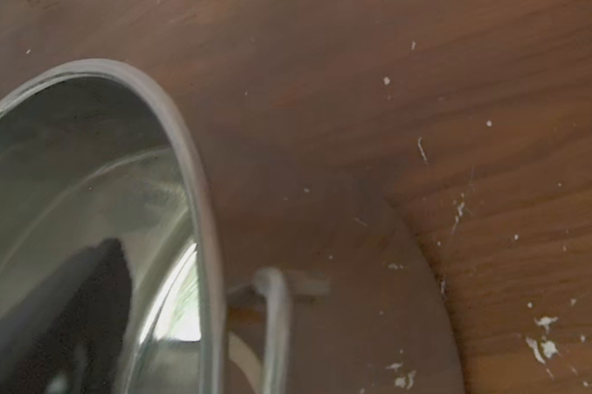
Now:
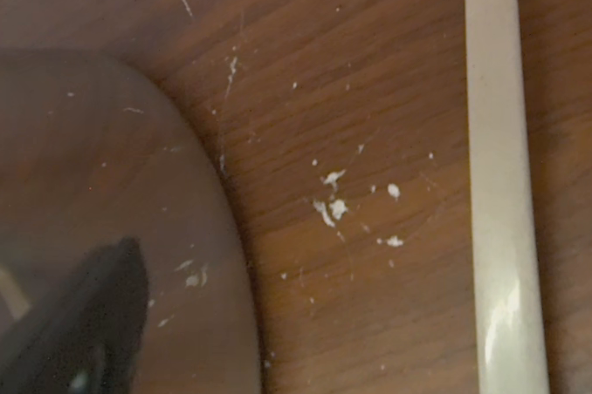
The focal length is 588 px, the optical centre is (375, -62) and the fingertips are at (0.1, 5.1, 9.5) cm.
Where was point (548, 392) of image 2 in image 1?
out of view
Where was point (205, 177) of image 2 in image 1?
[430, 295]
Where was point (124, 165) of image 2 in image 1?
[348, 264]
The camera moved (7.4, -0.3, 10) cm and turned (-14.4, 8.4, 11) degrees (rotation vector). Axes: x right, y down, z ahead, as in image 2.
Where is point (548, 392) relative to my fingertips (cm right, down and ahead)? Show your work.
In image 1: out of view, so can't triangulate
Depth ~ 16.0 cm
Right of the camera ~ 4.7 cm
Down from the camera ~ 11.6 cm
From the fingertips = (right, down, depth) - fingertips = (4.7, 11.6, 16.0) - (0.1, 5.1, 9.5) = (4.6, 6.5, 6.5) cm
Between the fingers? no
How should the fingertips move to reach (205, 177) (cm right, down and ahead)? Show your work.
In image 1: (430, 295)
Lens distortion: small
With the camera's turn undone = (430, 295) rotated by (14.4, -8.4, -11) degrees = (389, 108)
Parallax in x = 389 - 205 = 184 px
Pixels from centre = 389 - 375 = 14 px
Depth = (focal length * move right - pixels from centre * move ahead) / parallax = (588 * 7.4 - 14 * 10) / 184 = (4351.2 - 140) / 184 = 4211.2 / 184 = 22.9 cm
Right of the camera ~ -6.6 cm
Down from the camera ~ 8.7 cm
From the fingertips = (right, down, depth) - fingertips = (-6.6, 8.7, 22.9) - (0.1, 5.1, 9.5) = (-6.7, 3.6, 13.4) cm
Between the fingers? no
